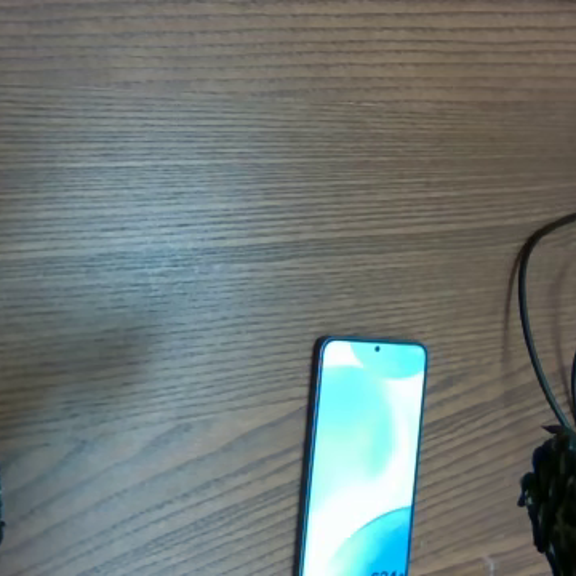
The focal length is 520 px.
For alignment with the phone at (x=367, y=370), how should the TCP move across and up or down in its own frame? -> 6.9 centimetres right and 10.4 centimetres down
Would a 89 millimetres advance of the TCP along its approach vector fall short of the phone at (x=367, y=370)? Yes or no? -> Yes
